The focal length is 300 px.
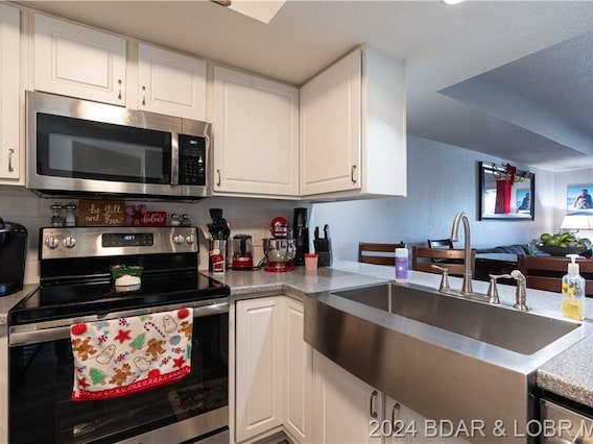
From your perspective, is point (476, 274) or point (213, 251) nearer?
point (213, 251)

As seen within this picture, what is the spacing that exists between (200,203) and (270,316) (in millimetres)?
897

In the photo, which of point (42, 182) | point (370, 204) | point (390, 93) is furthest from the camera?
point (370, 204)

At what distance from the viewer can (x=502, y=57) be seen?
63.4 inches

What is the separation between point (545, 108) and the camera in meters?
3.46

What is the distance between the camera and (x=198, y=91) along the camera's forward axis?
1.71 m

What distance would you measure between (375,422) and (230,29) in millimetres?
1807

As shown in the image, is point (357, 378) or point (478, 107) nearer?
point (357, 378)

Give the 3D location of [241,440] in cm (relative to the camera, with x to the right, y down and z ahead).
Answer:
(-27, 108, 148)

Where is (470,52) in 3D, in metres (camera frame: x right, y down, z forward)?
(0.93, -0.90, 1.57)

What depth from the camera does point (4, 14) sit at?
4.25 feet

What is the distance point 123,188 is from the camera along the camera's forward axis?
1.48 m

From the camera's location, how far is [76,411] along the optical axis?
1139 mm

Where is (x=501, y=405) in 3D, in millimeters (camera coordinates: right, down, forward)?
(437, 392, 624)

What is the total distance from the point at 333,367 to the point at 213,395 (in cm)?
61

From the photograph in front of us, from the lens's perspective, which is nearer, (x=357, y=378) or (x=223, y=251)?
(x=357, y=378)

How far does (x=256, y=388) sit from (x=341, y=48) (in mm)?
1833

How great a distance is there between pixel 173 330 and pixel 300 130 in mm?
1438

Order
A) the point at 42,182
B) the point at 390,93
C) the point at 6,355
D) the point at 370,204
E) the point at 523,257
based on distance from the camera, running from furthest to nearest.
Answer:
1. the point at 370,204
2. the point at 523,257
3. the point at 390,93
4. the point at 42,182
5. the point at 6,355

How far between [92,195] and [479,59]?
2224mm

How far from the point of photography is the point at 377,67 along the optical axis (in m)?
1.57

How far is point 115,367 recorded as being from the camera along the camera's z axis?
1152 millimetres

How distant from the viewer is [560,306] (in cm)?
108
